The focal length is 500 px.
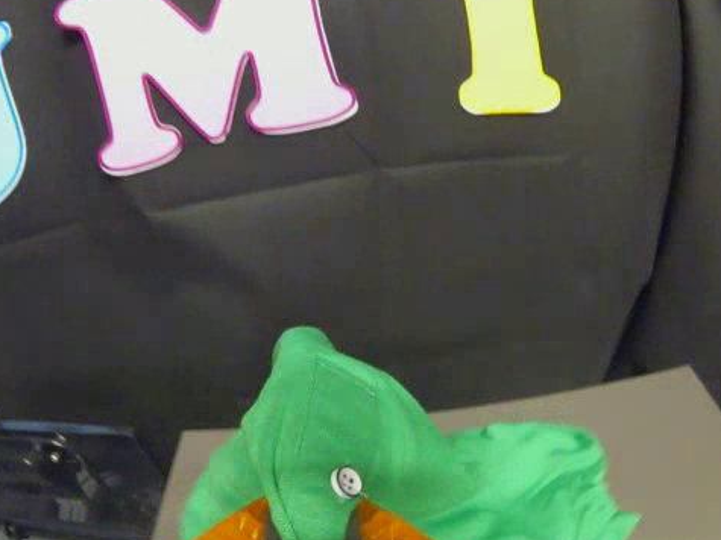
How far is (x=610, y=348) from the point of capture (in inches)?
36.52

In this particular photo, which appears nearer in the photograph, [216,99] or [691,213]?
[216,99]

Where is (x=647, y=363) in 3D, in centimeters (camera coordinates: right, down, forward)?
(58.4, 20.3, 87.1)

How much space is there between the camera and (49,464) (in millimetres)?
359

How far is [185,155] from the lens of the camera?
24.36 inches

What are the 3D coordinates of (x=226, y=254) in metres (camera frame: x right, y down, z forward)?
(-0.191, -0.028, 0.697)

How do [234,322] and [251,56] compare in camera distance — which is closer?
[251,56]

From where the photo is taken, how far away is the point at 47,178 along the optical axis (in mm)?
587

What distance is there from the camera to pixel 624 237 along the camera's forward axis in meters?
0.774

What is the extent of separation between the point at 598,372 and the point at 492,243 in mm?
470

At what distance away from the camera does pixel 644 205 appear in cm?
73.6

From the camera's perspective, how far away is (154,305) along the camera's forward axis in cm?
71.1

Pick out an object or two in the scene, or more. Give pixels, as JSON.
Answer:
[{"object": "green shirt", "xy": [396, 463]}]

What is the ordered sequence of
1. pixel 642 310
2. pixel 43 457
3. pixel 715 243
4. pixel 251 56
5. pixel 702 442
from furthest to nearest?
1. pixel 642 310
2. pixel 715 243
3. pixel 251 56
4. pixel 43 457
5. pixel 702 442

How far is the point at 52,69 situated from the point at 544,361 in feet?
3.294

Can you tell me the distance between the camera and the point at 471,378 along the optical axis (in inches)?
35.45

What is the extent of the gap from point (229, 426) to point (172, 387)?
146mm

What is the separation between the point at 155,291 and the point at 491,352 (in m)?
0.590
